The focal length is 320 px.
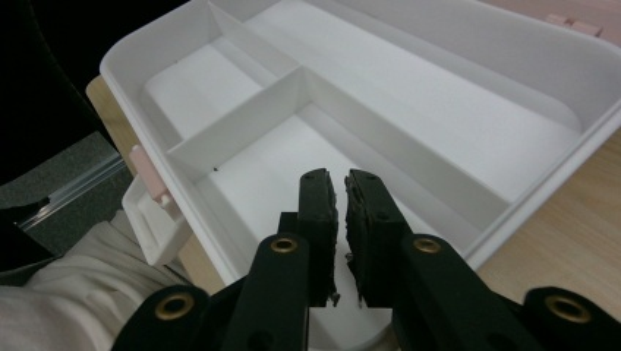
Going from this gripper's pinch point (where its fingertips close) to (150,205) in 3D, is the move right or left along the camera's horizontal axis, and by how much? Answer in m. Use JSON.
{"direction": "left", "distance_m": 0.082}

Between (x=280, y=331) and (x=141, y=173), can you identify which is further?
(x=141, y=173)

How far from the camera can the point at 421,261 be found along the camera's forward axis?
0.204 ft

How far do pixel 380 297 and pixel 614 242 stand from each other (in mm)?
211

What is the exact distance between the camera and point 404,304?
0.226 ft

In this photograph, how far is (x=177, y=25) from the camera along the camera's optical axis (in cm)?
20.6

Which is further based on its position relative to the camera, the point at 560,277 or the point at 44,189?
the point at 44,189

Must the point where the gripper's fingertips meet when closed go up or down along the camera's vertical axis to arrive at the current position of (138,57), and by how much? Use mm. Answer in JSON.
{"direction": "up", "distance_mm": 83}

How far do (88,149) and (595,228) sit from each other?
1.55 m

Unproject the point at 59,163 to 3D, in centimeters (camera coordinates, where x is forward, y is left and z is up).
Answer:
(128.4, 101.9, 4.9)

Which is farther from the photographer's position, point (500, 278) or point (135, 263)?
point (135, 263)

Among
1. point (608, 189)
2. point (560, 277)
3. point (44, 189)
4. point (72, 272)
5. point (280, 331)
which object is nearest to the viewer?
point (280, 331)

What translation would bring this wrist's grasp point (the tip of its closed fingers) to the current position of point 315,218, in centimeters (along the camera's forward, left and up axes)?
(-3.9, 0.8, -0.3)

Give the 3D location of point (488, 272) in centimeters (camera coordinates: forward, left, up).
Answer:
(20.0, -11.3, -6.2)

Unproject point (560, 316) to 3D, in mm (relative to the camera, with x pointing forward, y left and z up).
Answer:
(52, -41, -23)

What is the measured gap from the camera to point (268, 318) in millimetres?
49

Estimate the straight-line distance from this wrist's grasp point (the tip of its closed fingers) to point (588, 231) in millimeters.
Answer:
194

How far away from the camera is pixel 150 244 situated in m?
0.14

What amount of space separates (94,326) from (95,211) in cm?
103.0

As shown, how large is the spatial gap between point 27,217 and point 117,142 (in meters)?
1.18

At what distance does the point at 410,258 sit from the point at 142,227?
0.410 ft

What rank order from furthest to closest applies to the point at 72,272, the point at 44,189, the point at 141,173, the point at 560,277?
the point at 44,189, the point at 72,272, the point at 560,277, the point at 141,173

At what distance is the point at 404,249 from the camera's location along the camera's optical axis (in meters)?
0.07

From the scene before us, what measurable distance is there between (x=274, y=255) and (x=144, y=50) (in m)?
0.20

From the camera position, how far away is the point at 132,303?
0.965ft

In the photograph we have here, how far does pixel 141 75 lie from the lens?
210mm

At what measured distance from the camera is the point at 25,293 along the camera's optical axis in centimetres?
27.6
